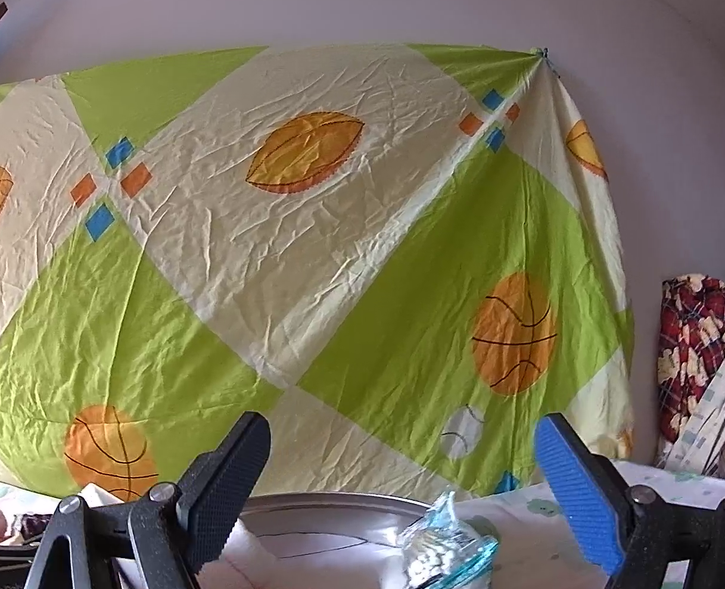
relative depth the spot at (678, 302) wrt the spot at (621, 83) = -9 centimeters
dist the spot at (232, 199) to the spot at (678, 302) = 78 centimeters
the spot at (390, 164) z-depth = 46 centimeters
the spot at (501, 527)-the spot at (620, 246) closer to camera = the spot at (501, 527)
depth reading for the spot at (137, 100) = 41 centimeters
